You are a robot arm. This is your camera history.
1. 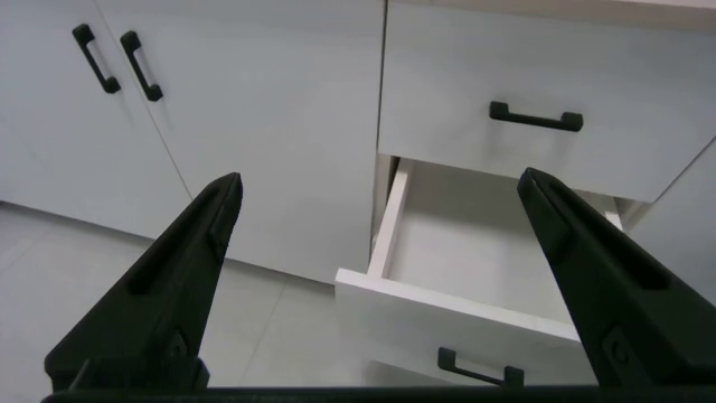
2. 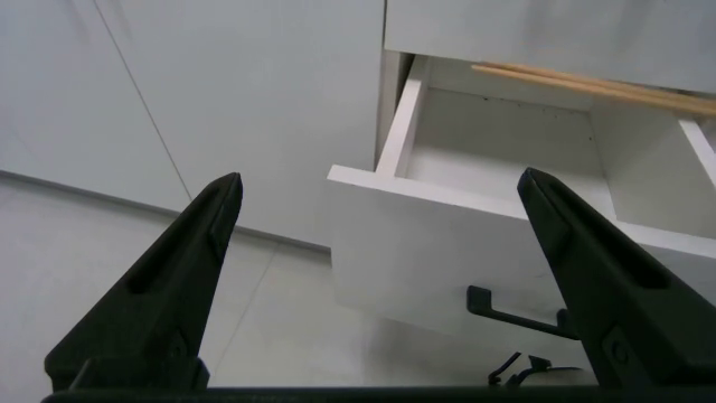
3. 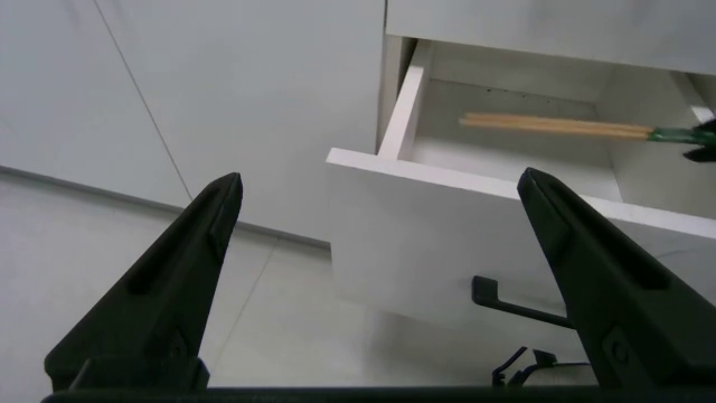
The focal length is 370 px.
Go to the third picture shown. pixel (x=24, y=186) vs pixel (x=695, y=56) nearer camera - Pixel (x=695, y=56).
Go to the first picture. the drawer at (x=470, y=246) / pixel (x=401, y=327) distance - 25.7 cm.
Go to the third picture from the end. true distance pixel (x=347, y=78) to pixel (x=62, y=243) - 105.6 cm.
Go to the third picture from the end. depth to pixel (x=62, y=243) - 105.2 cm.
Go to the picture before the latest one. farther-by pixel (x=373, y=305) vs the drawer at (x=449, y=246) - 10.9 cm.
